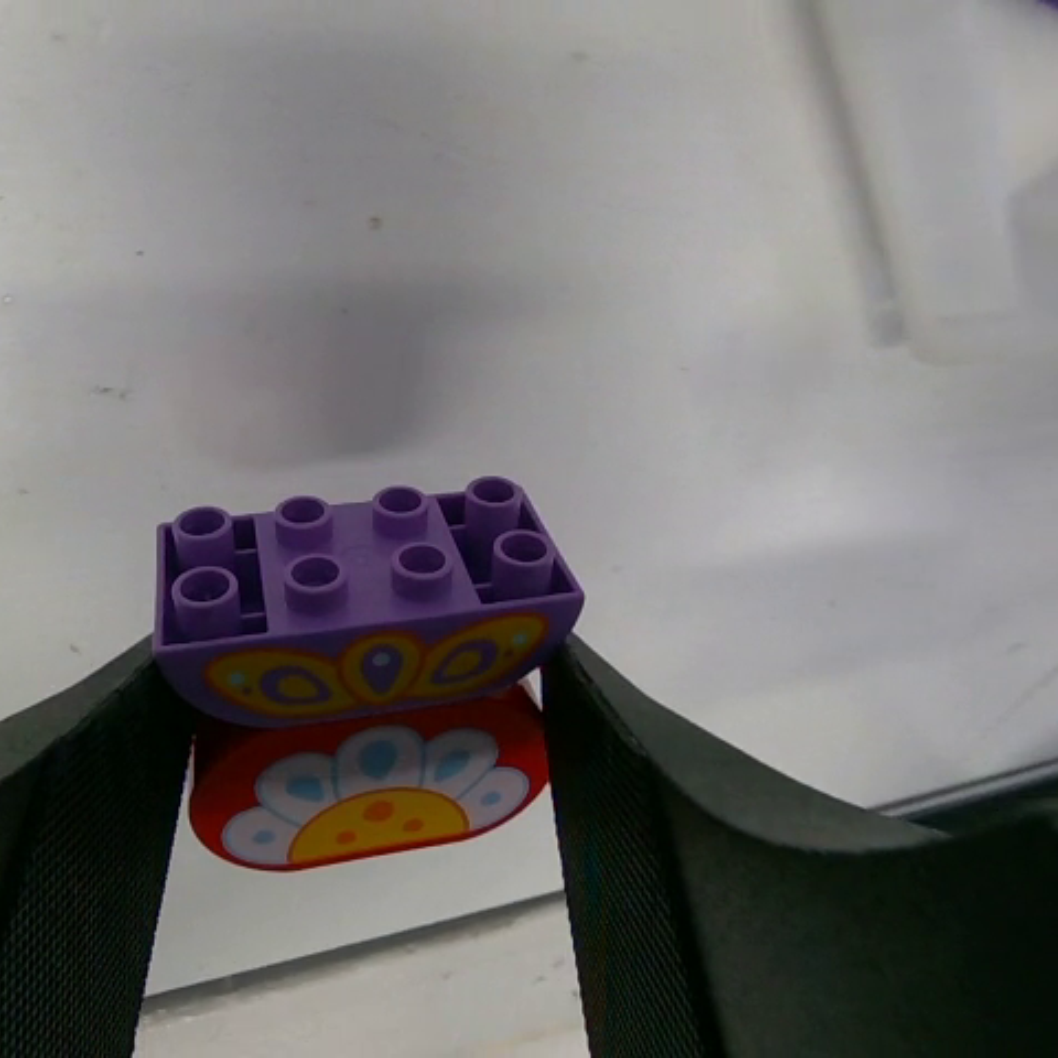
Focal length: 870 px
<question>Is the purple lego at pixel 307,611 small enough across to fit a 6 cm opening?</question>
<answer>Yes</answer>
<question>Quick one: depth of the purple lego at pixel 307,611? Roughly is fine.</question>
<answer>I'd estimate 12 cm.</answer>
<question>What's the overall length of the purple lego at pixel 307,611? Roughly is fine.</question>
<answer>Approximately 6 cm.</answer>
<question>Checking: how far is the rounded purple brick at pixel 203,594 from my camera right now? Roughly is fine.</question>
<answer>About 13 cm.</answer>
